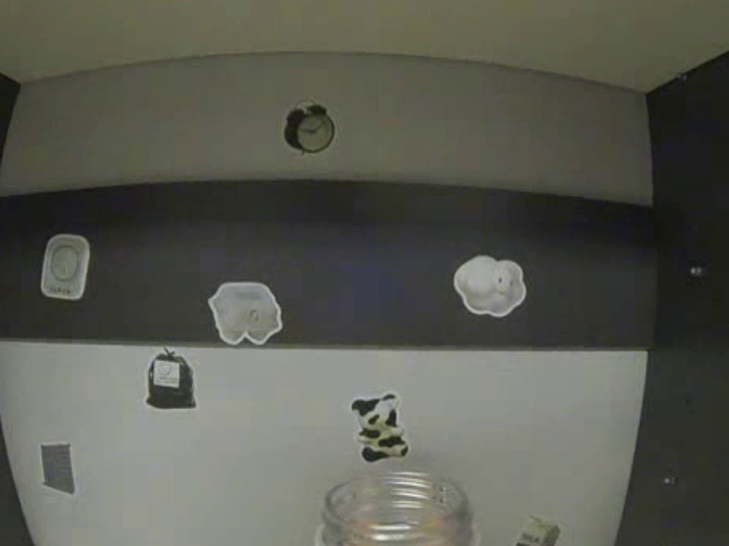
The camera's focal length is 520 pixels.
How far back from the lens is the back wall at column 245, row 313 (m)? 0.317 m.
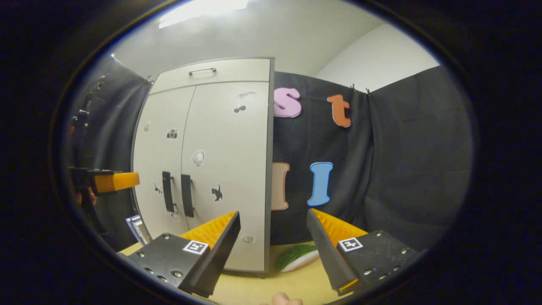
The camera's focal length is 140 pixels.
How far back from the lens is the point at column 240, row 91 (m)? 0.380 m.
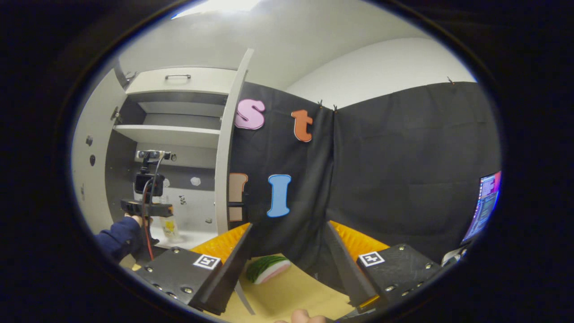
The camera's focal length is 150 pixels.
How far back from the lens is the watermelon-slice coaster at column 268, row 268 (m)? 0.529 m.
